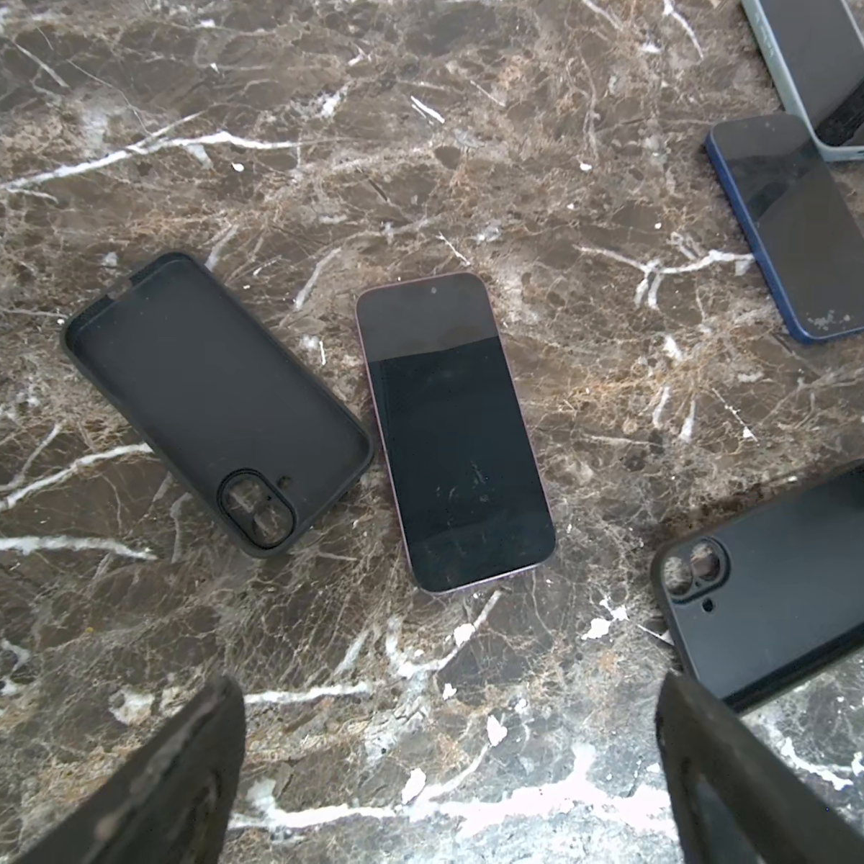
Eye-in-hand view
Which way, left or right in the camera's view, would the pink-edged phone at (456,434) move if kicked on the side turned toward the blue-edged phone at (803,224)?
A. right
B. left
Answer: B
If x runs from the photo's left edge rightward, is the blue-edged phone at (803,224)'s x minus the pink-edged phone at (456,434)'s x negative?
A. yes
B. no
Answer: B
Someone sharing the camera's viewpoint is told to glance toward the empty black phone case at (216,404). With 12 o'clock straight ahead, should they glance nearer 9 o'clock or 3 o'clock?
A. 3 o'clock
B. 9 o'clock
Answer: B
